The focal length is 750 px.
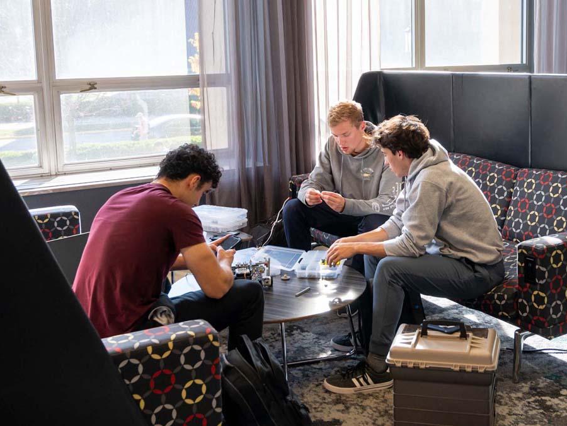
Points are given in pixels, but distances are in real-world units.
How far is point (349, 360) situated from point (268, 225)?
60.4 inches

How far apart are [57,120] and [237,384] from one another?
2477mm

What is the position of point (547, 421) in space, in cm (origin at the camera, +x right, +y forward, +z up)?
(90, 252, -71)

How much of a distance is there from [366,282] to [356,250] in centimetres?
14

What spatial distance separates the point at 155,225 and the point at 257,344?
0.54 metres

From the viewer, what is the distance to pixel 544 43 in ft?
18.5

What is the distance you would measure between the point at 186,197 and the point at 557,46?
4.19 meters

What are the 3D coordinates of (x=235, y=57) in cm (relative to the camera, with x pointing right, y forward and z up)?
(-27, 430, 89)

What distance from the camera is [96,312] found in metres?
2.25

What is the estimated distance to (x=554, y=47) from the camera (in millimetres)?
5656

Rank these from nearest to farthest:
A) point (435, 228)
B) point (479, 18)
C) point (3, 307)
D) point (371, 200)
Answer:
point (3, 307) → point (435, 228) → point (371, 200) → point (479, 18)

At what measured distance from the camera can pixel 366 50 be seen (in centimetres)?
480

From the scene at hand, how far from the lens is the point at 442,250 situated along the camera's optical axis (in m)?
2.87

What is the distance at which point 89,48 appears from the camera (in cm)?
424

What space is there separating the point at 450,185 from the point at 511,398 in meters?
0.81

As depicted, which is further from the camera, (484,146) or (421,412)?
(484,146)

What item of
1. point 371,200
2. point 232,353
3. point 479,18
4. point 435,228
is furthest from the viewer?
point 479,18

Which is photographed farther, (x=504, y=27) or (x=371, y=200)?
(x=504, y=27)

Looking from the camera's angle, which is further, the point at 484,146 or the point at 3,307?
the point at 484,146

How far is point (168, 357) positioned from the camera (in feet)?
6.26

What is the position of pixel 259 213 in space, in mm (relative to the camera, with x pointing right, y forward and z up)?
(-149, 4593, 0)

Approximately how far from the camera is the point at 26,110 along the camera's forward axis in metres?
4.16

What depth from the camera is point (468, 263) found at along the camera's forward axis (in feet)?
9.34
